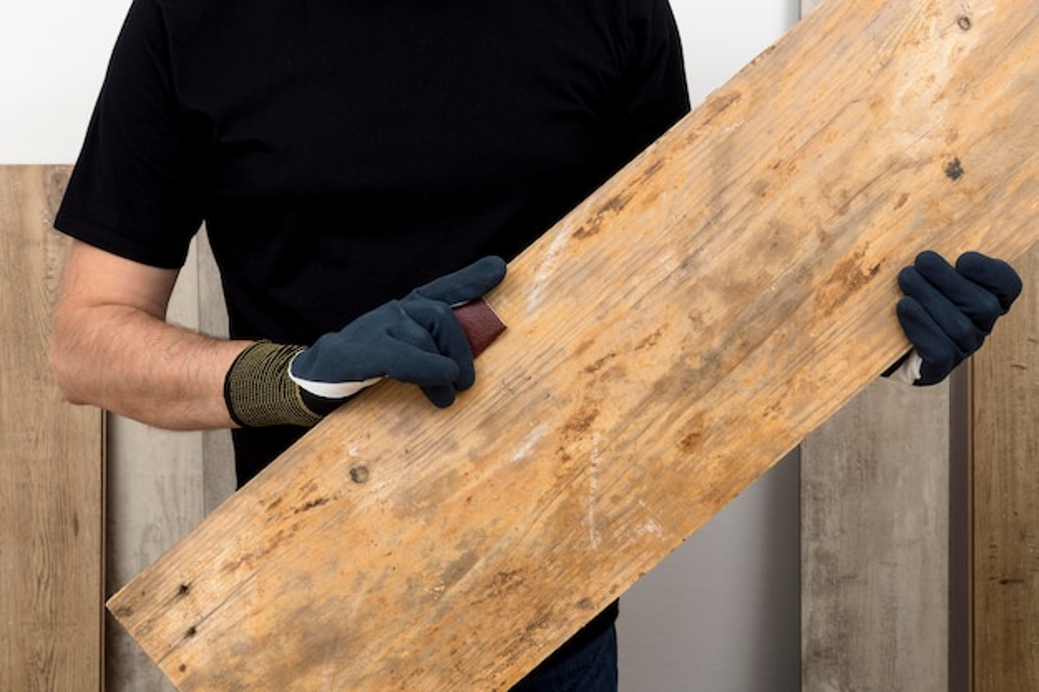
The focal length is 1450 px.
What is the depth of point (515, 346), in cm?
113.6
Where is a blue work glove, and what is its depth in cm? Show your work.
Location: (402, 342)
Edges: (301, 387), (503, 277)
Size in pixels = √((503 − 301)² + (387 − 277)²) = 230 px
Physical size ≈ 17.5 cm
Distance from the camera = focal length × physical size ÷ size in pixels = 1450 × 17.5 ÷ 230 = 110.3 cm
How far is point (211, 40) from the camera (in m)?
1.267
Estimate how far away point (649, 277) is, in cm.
112.8
